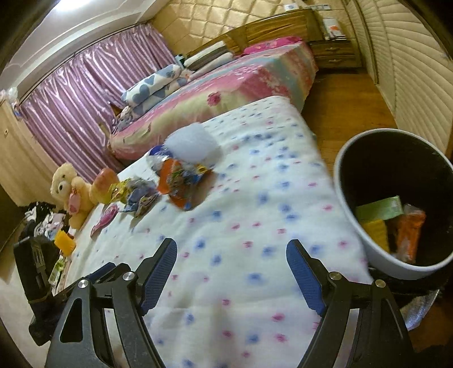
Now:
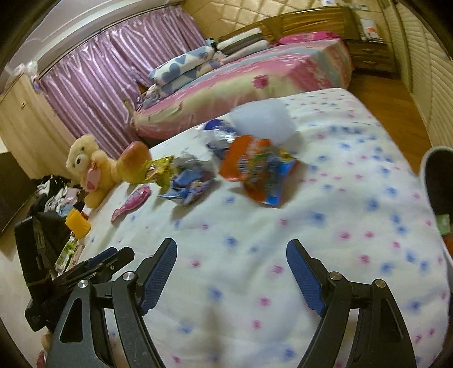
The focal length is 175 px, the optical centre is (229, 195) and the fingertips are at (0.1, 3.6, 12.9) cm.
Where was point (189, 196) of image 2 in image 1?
[138, 209]
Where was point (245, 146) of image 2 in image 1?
[170, 167]
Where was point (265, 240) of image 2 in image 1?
[180, 234]
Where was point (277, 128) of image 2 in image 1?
[196, 147]
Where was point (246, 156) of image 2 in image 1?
[170, 174]
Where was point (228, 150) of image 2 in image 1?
[162, 171]
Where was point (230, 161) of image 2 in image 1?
[163, 179]
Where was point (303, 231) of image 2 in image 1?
[204, 226]
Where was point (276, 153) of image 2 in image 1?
[192, 168]
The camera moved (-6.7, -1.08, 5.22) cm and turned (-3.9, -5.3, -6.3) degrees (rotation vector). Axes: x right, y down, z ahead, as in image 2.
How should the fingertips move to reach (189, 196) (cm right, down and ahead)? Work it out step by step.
In image 1: (138, 209)
Lens distortion: too large to triangulate
Depth ≈ 19.4 cm
Right of the camera ≈ -4.6 cm
Down from the camera ≈ 0.1 cm
Offset = (right, down, depth) − fingertips = (-4.6, 0.1, 19.4) − (0.1, 3.6, 12.9) = (-4.7, -3.5, 6.5) cm
Between the fingers? no
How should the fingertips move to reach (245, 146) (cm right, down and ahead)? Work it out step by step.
In image 1: (170, 167)
Lens distortion: too large to triangulate
Depth ≈ 16.6 cm
Right of the camera = (x − centre x) × depth / focal length = (245 − 229) × 16.6 / 175 = 1.5 cm
Down from the camera = (y − centre y) × depth / focal length = (146 − 195) × 16.6 / 175 = -4.6 cm
Offset = (right, down, depth) − fingertips = (1.5, -4.6, 16.6) − (0.1, 3.6, 12.9) = (1.4, -8.2, 3.7) cm
Between the fingers? no
